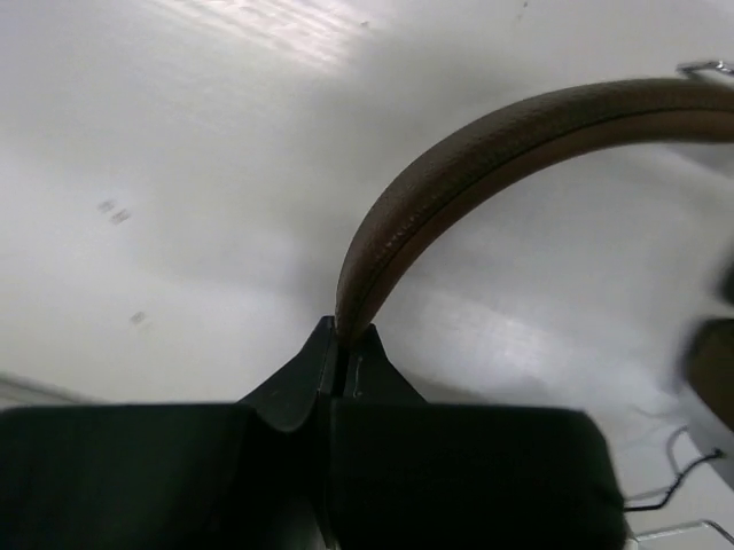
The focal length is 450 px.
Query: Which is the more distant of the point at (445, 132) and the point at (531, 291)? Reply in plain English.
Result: Looking at the point at (445, 132) and the point at (531, 291), the one further back is the point at (531, 291).
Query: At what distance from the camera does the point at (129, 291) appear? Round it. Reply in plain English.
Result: The image puts the point at (129, 291) at a depth of 17 cm.
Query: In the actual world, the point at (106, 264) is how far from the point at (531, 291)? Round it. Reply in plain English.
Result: The point at (106, 264) and the point at (531, 291) are 16 cm apart.
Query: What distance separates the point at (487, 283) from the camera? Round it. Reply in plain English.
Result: The point at (487, 283) sits 17 cm from the camera.
